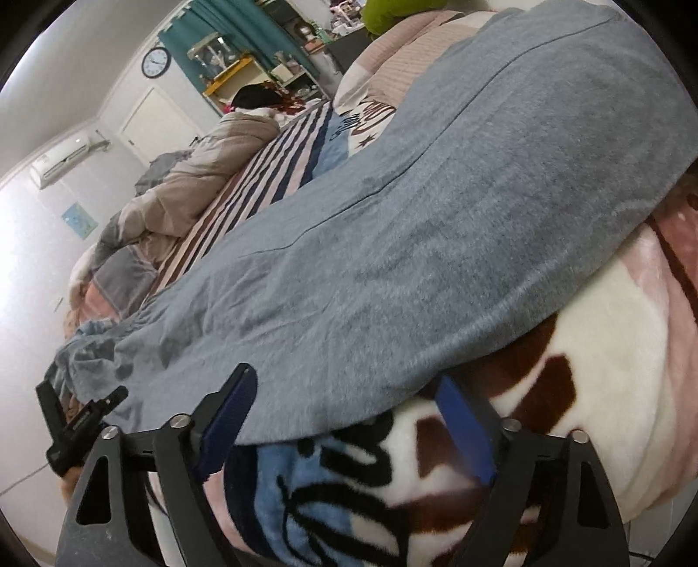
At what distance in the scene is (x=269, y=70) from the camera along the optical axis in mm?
1872

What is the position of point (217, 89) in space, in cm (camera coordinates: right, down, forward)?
(-129.8, -214.8, 193.0)

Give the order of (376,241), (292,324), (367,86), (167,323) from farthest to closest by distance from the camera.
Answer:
(367,86) → (167,323) → (292,324) → (376,241)

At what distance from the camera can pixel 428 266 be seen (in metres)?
0.119

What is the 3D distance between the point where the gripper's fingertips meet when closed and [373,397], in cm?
2.0

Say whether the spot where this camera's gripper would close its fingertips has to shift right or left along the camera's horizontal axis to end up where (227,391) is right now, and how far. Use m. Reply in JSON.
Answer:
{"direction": "left", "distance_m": 0.043}

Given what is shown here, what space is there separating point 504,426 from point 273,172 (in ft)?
2.214

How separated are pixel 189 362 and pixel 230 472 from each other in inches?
5.58

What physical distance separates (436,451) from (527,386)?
47 mm

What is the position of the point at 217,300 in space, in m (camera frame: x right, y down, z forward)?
(-0.123, 0.004, 0.244)

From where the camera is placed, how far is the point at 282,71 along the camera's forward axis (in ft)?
6.121

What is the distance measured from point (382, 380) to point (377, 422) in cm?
2.4

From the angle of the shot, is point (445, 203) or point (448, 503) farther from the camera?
point (445, 203)

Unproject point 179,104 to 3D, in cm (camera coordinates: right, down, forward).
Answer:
(-190.7, -225.0, 209.6)

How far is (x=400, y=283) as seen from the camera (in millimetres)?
129

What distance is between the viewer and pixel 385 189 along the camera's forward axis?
0.177 m

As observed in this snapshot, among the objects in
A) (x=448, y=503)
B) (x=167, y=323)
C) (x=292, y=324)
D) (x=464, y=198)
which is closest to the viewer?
(x=448, y=503)

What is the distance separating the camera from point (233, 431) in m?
0.080

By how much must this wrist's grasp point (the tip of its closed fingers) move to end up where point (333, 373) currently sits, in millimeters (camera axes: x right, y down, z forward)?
(-6, 3, 6)

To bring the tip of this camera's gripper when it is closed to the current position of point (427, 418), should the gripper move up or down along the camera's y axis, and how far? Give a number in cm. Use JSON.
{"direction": "down", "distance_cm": 1.8}

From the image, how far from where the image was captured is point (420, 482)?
91mm

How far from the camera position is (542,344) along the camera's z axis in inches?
3.47

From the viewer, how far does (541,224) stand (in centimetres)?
8.3

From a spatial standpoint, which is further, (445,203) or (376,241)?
(376,241)

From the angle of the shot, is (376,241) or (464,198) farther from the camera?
(376,241)

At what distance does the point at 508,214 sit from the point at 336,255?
122 mm

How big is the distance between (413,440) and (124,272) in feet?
3.020
